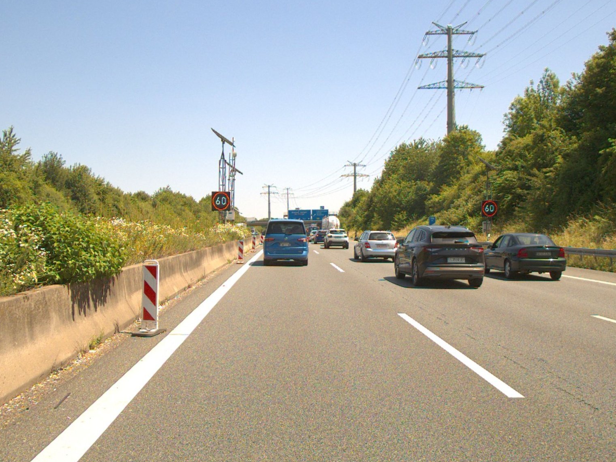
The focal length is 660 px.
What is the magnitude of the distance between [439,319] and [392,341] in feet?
7.81

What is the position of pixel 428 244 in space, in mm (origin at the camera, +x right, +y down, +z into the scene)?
(3165, 333, 17327)

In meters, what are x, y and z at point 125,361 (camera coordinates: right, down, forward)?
(-2.07, 1.42, 7.44)

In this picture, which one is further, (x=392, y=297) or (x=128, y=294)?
(x=392, y=297)

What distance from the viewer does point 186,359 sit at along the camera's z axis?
300 inches

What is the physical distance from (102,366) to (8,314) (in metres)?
1.42

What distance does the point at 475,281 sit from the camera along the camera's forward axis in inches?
703

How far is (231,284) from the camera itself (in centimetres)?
1763

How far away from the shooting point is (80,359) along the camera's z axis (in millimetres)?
7443

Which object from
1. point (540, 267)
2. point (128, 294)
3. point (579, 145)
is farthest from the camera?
point (579, 145)

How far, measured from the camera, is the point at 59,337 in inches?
285

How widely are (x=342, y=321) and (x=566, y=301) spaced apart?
5.87 meters

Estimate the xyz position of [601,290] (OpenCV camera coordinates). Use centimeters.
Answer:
(738, 142, 1668)

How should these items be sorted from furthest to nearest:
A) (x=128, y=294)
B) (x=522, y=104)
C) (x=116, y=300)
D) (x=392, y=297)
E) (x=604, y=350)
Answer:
(x=522, y=104), (x=392, y=297), (x=128, y=294), (x=116, y=300), (x=604, y=350)

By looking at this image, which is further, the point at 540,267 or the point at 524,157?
the point at 524,157

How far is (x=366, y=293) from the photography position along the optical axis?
51.2 feet

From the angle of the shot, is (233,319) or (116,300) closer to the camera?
(116,300)

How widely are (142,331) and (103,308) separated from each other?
2.08 feet

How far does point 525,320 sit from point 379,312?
97.0 inches

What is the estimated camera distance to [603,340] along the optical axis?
9.06m

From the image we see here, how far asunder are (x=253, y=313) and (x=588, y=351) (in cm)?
576

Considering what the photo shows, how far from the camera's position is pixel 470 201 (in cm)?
6010

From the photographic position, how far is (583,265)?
28119 millimetres
